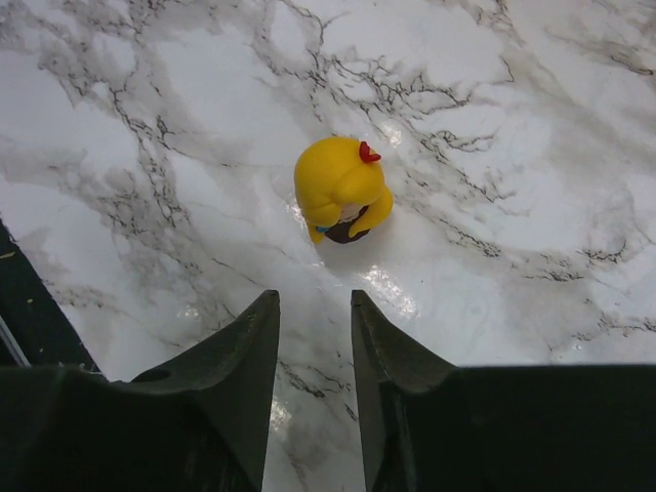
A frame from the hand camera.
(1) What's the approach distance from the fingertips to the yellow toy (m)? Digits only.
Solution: 0.025
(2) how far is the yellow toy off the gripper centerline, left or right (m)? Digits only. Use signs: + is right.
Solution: 0.011
